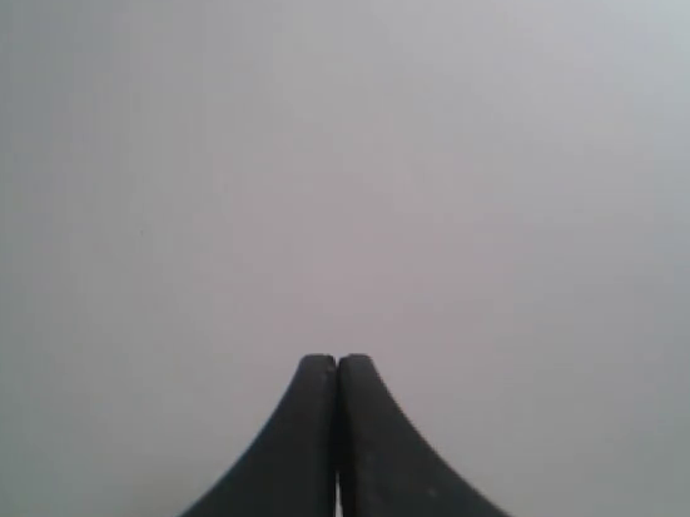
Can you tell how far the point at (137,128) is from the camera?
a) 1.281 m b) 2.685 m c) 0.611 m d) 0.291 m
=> c
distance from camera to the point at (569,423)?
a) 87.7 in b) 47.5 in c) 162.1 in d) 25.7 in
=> d
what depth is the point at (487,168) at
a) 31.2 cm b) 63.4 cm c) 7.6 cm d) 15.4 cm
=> b
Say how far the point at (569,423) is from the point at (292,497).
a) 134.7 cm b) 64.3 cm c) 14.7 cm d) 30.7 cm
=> b
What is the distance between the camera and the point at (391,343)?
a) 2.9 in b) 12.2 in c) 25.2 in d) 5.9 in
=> c
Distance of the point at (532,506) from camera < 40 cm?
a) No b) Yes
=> a
